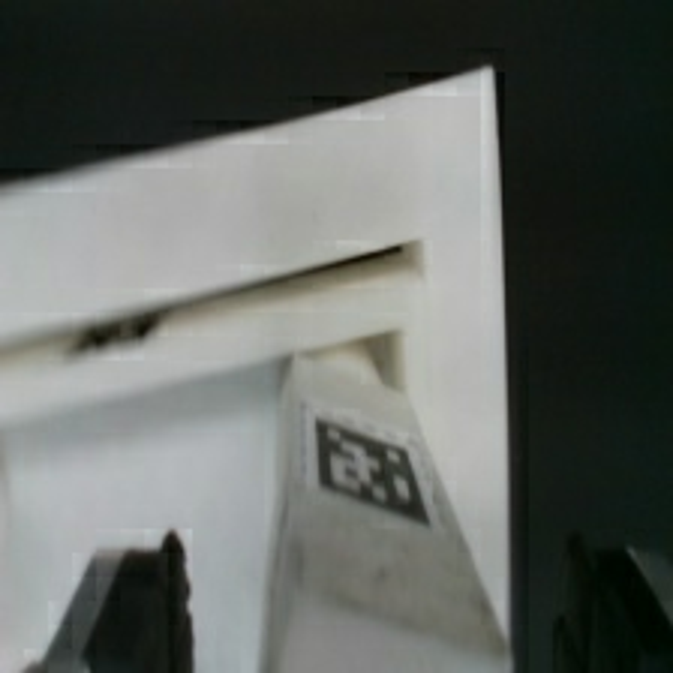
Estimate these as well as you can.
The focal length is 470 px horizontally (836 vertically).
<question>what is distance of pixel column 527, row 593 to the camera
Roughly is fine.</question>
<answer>The distance between the lens and pixel column 527, row 593 is 0.16 m.</answer>
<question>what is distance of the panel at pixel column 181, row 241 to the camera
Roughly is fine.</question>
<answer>The distance between the lens and the panel at pixel column 181, row 241 is 0.11 m.</answer>
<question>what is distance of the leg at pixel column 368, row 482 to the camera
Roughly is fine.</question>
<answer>The distance between the lens and the leg at pixel column 368, row 482 is 0.09 m.</answer>
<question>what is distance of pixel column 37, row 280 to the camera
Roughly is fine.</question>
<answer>The distance between the lens and pixel column 37, row 280 is 0.11 m.</answer>
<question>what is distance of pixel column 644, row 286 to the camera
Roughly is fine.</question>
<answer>The distance between the lens and pixel column 644, row 286 is 0.15 m.</answer>
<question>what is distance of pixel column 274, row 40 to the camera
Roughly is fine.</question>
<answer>The distance between the lens and pixel column 274, row 40 is 0.13 m.</answer>
